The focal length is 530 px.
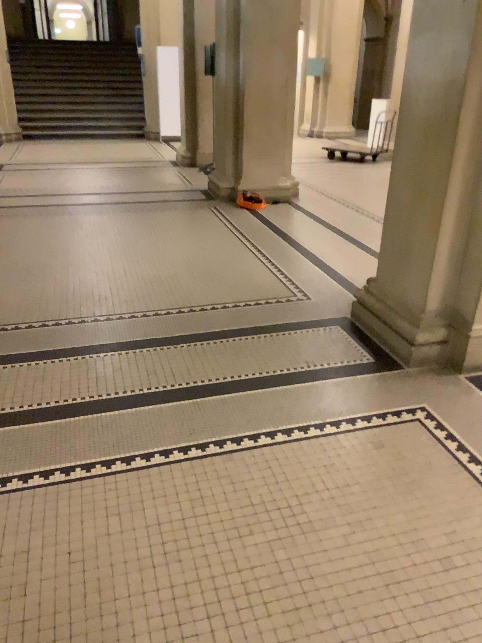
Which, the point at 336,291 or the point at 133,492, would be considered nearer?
the point at 133,492

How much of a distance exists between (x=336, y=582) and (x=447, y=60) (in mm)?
2304

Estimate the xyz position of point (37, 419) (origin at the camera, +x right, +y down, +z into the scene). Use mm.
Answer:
(-937, 486, 2461)

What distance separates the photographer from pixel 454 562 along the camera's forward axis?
178cm

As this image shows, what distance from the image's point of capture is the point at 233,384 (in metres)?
2.76

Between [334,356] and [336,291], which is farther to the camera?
[336,291]

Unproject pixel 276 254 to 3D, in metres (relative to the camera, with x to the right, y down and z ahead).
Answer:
(0.32, -0.54, 4.73)

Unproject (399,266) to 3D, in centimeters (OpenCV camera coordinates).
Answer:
(94, -29, 315)

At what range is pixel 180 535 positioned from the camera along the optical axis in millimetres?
1861

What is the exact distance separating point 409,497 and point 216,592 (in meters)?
0.84

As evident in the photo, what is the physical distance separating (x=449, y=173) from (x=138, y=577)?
223 cm

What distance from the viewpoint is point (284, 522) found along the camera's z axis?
1.92 meters

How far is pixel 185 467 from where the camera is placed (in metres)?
2.19

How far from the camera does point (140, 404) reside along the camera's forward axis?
259cm

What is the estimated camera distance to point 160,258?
15.0ft

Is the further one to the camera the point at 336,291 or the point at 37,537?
the point at 336,291

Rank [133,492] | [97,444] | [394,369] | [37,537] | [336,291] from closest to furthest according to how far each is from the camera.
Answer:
1. [37,537]
2. [133,492]
3. [97,444]
4. [394,369]
5. [336,291]

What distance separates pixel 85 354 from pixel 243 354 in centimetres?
91

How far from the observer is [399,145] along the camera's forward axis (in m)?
3.01

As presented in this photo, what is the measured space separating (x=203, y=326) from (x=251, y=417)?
100 cm

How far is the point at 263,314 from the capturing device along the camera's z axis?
11.7ft

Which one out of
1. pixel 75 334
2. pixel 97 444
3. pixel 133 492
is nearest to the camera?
pixel 133 492

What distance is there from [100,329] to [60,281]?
0.96 m
